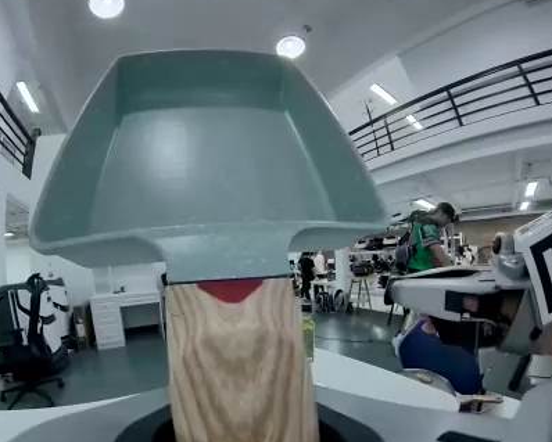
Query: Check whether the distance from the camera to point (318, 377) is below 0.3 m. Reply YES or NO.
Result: NO
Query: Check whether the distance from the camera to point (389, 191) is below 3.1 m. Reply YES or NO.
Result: NO
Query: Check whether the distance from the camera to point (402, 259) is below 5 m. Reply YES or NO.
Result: YES
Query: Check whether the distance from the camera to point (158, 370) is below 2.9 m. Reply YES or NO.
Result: YES
